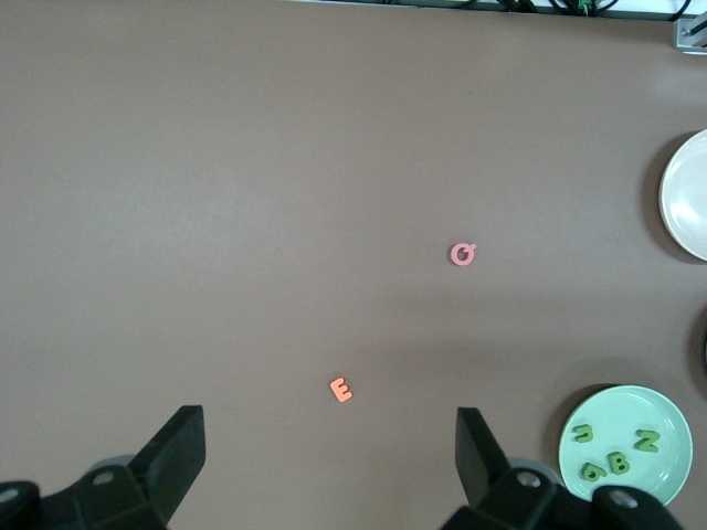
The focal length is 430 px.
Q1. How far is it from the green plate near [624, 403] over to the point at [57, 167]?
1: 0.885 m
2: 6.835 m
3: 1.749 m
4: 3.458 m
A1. 1

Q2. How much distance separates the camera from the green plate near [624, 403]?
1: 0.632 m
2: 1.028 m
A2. 1

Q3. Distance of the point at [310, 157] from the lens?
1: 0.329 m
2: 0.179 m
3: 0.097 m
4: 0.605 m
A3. 4

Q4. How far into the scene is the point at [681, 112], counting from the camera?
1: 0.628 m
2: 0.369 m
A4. 1

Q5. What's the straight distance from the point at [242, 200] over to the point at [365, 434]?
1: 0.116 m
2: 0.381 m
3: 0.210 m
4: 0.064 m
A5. 2

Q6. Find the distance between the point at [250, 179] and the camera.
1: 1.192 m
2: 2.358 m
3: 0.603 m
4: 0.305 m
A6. 3

